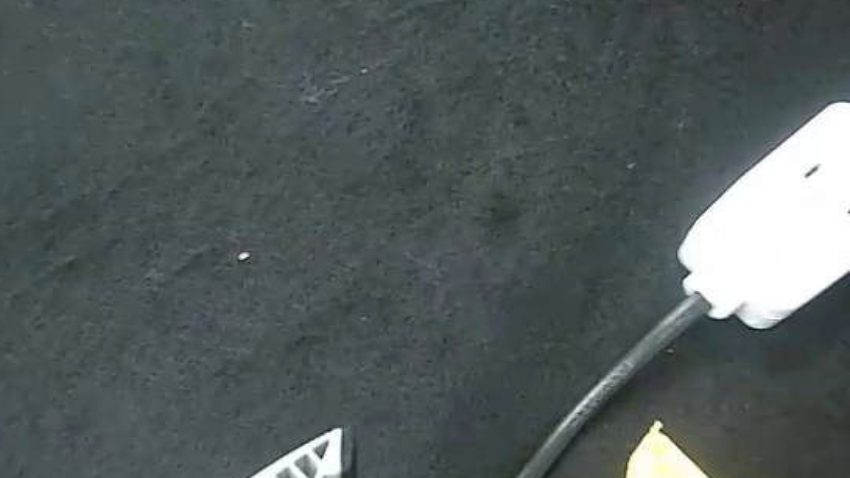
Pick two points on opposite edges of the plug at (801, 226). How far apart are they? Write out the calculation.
Physical span ~ 3.0 cm
Opposite edges: (753, 168), (843, 276)
Span in pixels = sqrt((843 - 753)**2 + (276 - 168)**2) = 141 px
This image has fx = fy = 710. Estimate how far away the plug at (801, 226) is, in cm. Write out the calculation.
Distance = focal length * physical span / span in pixels = 710 * 3.0 / 141 = 15.1 cm
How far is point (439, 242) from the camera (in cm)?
18.1
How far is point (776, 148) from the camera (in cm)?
17.9
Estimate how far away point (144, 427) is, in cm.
17.5
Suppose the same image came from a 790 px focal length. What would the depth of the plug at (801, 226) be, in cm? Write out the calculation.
Distance = focal length * physical span / span in pixels = 790 * 3.0 / 141 = 16.8 cm
